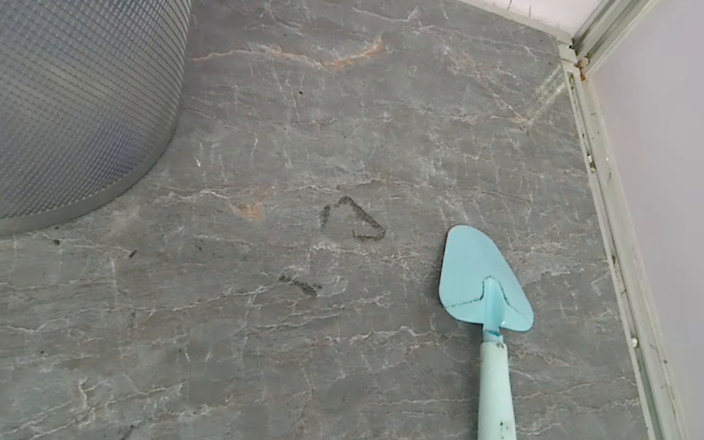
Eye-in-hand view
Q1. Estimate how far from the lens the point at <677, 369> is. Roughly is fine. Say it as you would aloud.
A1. Four hundred forty-six millimetres

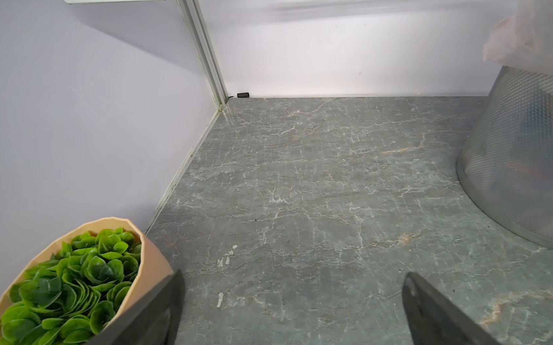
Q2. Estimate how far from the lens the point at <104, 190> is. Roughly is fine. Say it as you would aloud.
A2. Three hundred seventy-five millimetres

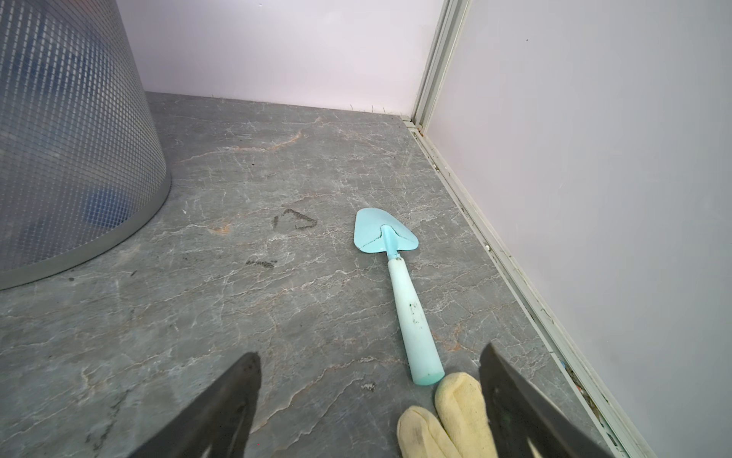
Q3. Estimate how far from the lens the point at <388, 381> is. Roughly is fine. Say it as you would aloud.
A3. Two hundred six millimetres

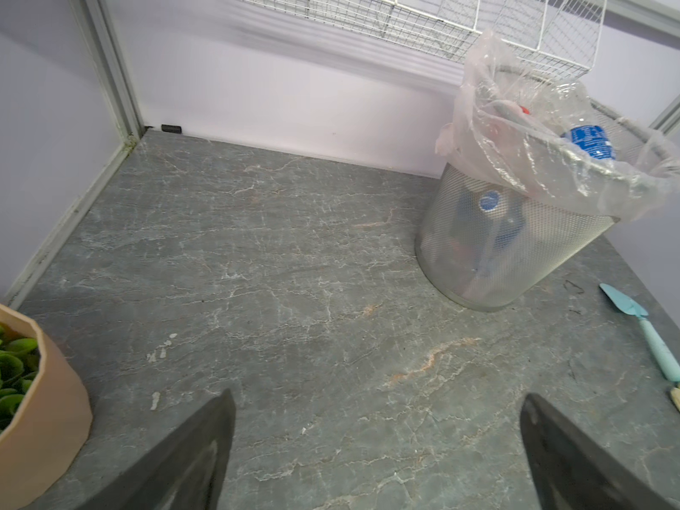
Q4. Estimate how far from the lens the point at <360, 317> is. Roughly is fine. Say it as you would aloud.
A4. Four hundred thirty-two millimetres

